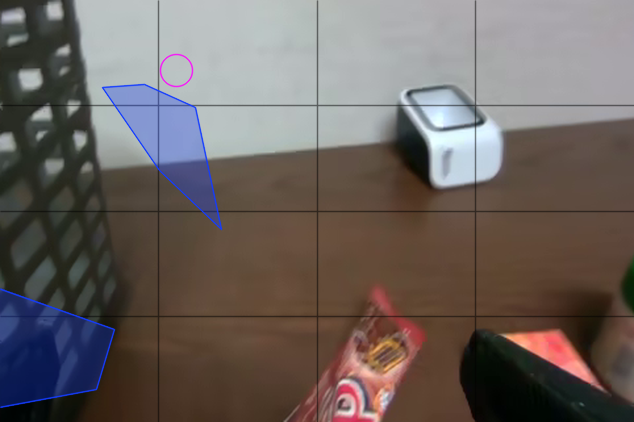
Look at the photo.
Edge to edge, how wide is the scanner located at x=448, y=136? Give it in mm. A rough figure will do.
123 mm.

